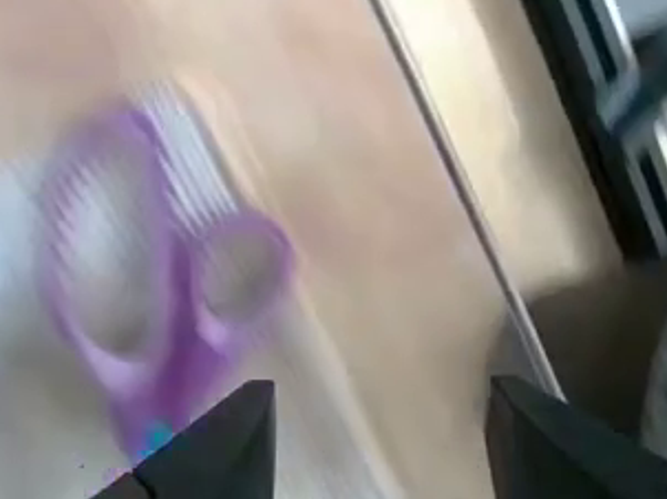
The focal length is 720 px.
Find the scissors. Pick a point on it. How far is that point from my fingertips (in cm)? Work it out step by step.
Where the fingertips would meet: at (398, 417), depth ≈ 10.9 cm
Scissors: at (157, 380), depth ≈ 22.2 cm
Ahead = object depth − fingertip depth = 22.2 − 10.9 = 11.3 cm
Right of the fingertips ≈ -6.3 cm
Down from the fingertips ≈ 0.8 cm
Total distance = √(ahead² + right² + down²) = √(11.3² + (-6.3)² + 0.8²) = 13.0 cm
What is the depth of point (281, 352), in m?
0.25
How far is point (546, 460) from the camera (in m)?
0.08
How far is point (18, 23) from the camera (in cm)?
21.8
